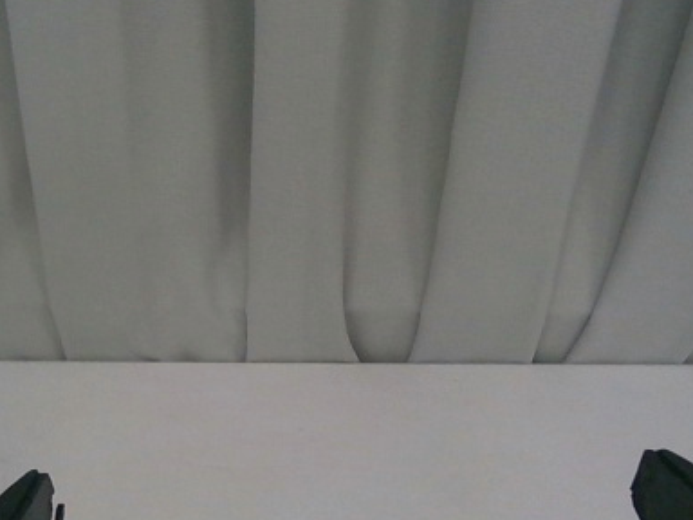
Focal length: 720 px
**Question:** Roughly how far is pixel column 453, row 351 from the bare white table near column 329, row 470 in the actual scene? No need to be exact. Answer in a sentence.
**Answer:** The 3D distance between pixel column 453, row 351 and the bare white table near column 329, row 470 comes to 16 centimetres.

**Question:** Roughly how far is pixel column 452, row 47 from pixel column 341, row 457 in the actual scene? No need to be exact. Answer in a sentence.
**Answer:** The 3D distance between pixel column 452, row 47 and pixel column 341, row 457 comes to 27 centimetres.

**Question:** Roughly how far is pixel column 670, row 493 from pixel column 551, row 94 in the actual scene? No need to be exact. Answer in a sentence.
**Answer:** The 3D distance between pixel column 670, row 493 and pixel column 551, row 94 comes to 39 centimetres.

**Question:** Roughly how far is pixel column 334, row 443 from pixel column 529, row 206 in the actual scene? No need to be exact. Answer in a sentence.
**Answer:** The 3D distance between pixel column 334, row 443 and pixel column 529, row 206 comes to 21 centimetres.

